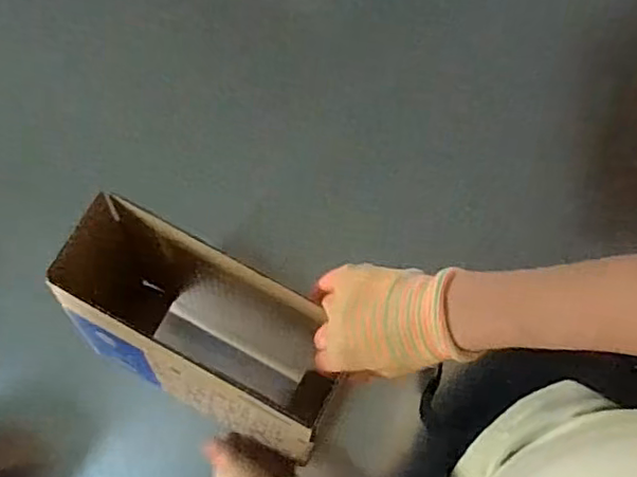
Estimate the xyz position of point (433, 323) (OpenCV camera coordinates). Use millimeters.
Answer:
(78, 60, 427)

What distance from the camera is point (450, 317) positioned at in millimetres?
420

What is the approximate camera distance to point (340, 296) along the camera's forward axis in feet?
1.54

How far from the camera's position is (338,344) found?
0.46 m

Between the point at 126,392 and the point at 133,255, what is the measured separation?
0.20 m

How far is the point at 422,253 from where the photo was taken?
128.3 cm

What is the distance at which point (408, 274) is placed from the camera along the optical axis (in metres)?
0.46

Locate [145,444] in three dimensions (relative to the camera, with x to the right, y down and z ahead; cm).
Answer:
(-19.8, 23.8, 69.5)

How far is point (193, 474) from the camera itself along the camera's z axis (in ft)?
2.25

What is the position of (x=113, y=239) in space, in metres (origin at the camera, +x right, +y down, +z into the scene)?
(-0.177, 0.006, 0.561)

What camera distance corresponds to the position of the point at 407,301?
43.9 centimetres

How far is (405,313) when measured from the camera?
43.7 cm

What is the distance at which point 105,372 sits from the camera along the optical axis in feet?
2.31
